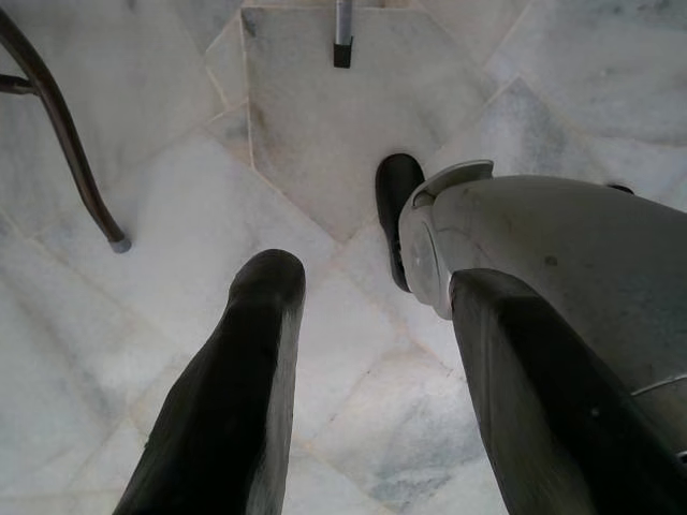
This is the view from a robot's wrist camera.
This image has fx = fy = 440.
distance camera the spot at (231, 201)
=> Somewhere near 61.9 cm.
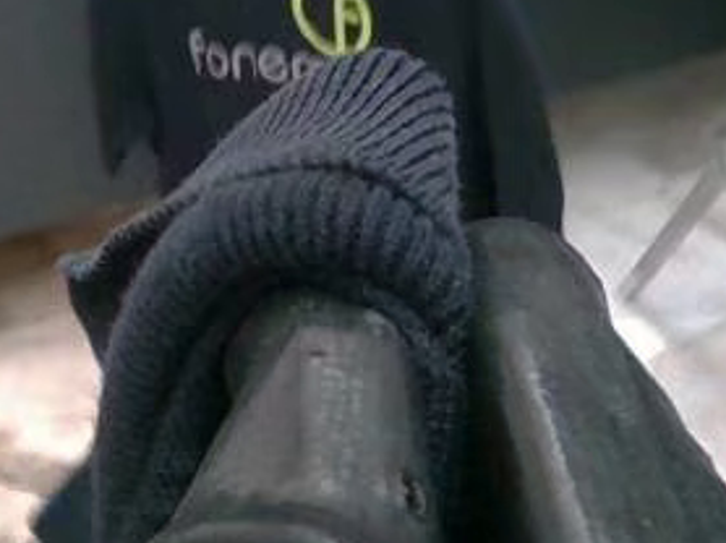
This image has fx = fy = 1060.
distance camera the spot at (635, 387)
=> Somewhere near 7.4 cm.
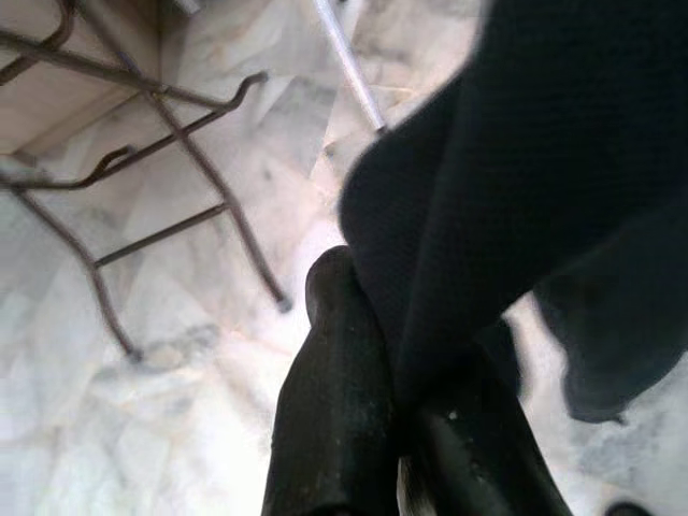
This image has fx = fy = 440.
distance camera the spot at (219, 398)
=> Somewhere near 87.6 cm.
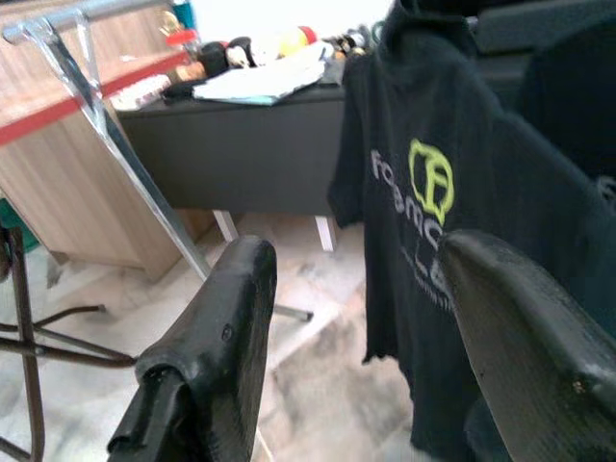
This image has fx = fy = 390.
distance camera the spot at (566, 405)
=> Somewhere near 5.9 cm.
